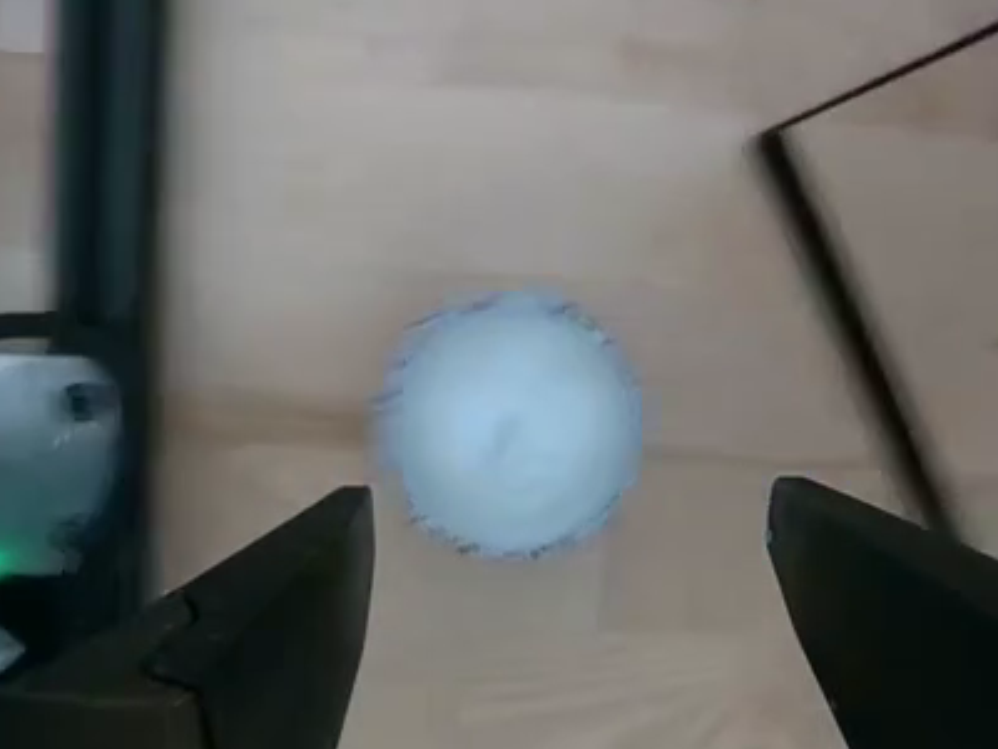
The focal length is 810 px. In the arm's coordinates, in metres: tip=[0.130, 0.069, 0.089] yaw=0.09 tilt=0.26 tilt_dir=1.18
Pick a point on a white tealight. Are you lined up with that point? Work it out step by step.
White tealight: at (511, 421)
Spot straight below the gripper: (499, 420)
Offset right in the image ~ 0.003 m
Offset up in the image ~ 0.000 m
Image right, in the arm's axes = (cos(yaw), sin(yaw)) = (cos(0.09), sin(0.09)) = (0.996, 0.090)
Image up, in the arm's axes = (-sin(yaw), cos(yaw)) = (-0.090, 0.996)
Move = offset right * image right + offset up * image up = 0.003 * (0.996, 0.090) + 0.000 * (-0.090, 0.996) = (0.003, 0.000) m
Target = tip + move = (0.130, 0.069) + (0.003, 0.000) = (0.133, 0.069) m
Distance to move = sqrt(0.003**2 + 0.000**2) = 0.003 m
Lined up (within 0.02 m)? 0.003 < 0.02, so yes
